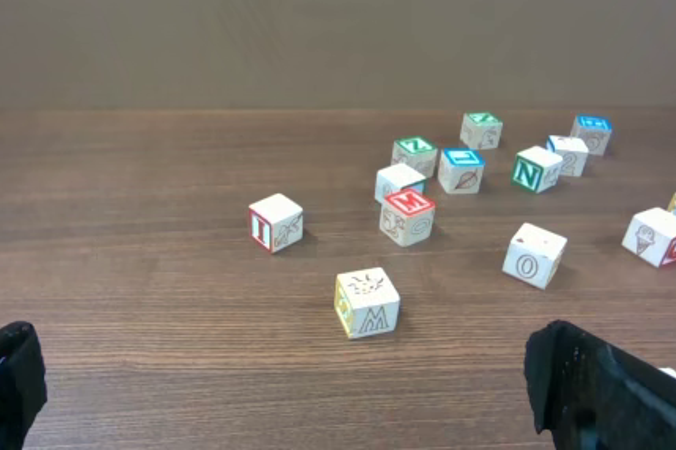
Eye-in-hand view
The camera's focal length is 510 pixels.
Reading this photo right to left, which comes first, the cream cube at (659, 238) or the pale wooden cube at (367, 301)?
the cream cube
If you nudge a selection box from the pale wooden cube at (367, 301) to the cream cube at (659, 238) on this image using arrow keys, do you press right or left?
right
